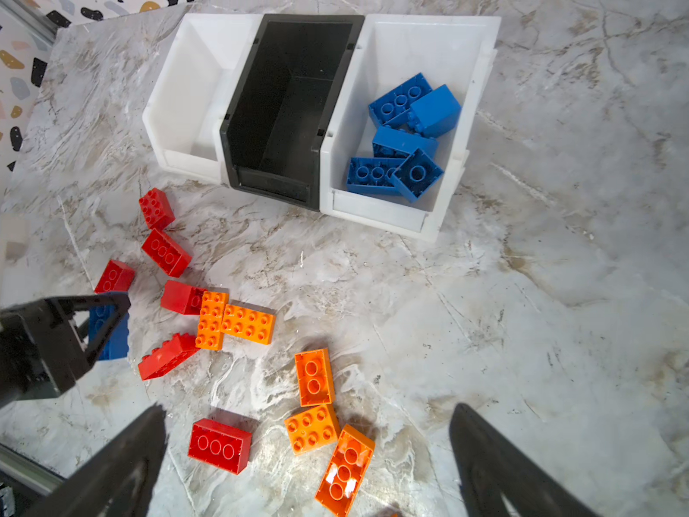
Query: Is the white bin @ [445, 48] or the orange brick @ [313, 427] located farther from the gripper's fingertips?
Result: The white bin.
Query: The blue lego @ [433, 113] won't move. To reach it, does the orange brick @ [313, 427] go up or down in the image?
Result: Up.
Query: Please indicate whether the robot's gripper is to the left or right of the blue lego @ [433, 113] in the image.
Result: Left.
